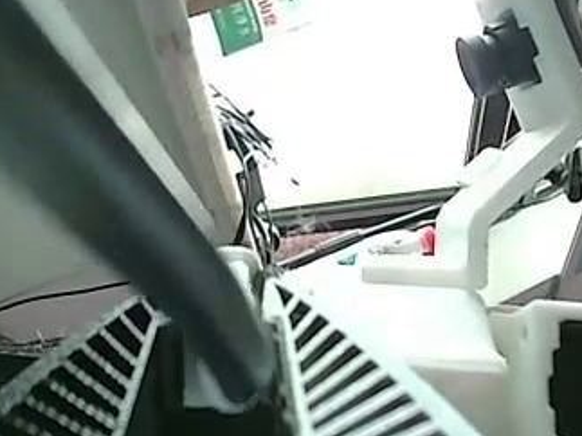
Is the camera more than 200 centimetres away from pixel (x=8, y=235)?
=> no
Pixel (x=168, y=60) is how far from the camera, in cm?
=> It's about 58.4 centimetres away.
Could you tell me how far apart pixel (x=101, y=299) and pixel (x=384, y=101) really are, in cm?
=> 67.5 centimetres or so.
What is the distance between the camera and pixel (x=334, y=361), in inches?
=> Its depth is about 4.4 inches.
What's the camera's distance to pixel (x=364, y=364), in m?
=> I'd say 0.110 metres.
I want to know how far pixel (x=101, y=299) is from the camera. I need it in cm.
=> Roughly 86.9 centimetres from the viewpoint.
